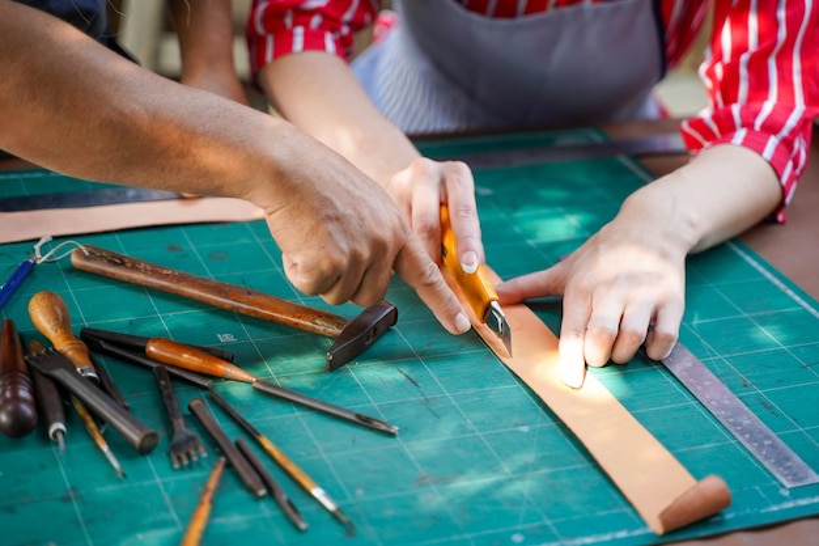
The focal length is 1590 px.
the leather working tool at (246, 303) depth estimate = 114.7 cm.
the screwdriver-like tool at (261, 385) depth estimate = 105.5 cm.
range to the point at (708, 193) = 129.0 cm.
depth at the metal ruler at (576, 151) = 148.4 cm.
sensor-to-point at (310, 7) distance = 140.8 cm.
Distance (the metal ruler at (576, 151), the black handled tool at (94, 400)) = 63.0 cm.
